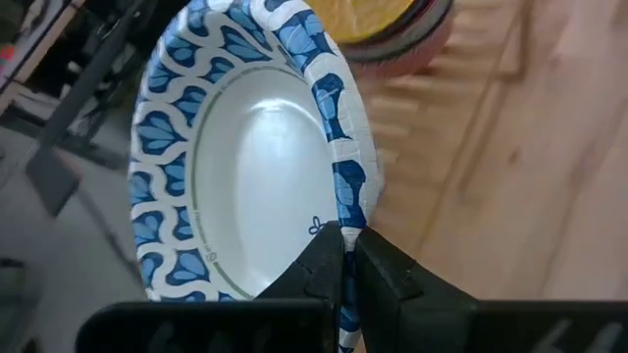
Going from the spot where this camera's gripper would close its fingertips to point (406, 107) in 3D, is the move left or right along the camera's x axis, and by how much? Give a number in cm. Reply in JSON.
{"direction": "right", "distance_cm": 7.6}

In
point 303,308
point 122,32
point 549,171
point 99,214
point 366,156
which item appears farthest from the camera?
point 99,214

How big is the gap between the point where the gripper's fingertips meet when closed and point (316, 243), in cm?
2.6

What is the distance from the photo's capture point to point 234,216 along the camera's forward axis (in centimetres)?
18.8

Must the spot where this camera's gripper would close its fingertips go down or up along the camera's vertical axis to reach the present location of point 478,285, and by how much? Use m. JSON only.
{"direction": "down", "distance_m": 0.103}

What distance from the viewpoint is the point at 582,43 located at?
41.2cm

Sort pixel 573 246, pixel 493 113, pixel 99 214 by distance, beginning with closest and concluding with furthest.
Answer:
1. pixel 573 246
2. pixel 493 113
3. pixel 99 214

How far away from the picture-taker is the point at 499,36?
28.7cm

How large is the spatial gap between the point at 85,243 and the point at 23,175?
1.839m

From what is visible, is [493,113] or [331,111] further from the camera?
[493,113]

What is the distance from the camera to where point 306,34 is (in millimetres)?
111

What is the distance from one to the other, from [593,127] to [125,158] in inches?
112.08

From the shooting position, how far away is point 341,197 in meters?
0.098

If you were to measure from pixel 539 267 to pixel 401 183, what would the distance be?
0.204 m

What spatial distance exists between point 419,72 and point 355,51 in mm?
85

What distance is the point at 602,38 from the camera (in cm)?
40.3

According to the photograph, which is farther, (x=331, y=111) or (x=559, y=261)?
(x=559, y=261)

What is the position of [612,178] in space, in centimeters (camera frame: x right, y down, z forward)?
(32.2, -0.1, 34.2)

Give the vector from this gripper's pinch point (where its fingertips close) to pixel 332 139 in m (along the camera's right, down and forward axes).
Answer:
(-0.005, -0.032, -0.009)

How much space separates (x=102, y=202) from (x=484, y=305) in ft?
9.610

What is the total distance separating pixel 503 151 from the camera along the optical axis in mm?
407

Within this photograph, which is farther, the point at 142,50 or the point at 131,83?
the point at 131,83

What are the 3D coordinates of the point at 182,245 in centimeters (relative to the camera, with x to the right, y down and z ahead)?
(-8.1, 3.9, 19.0)

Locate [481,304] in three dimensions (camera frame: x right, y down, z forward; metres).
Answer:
(0.019, 0.014, 0.036)

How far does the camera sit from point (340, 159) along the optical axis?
99 millimetres

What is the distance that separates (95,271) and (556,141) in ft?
8.509

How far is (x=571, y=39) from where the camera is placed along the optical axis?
42.1 cm
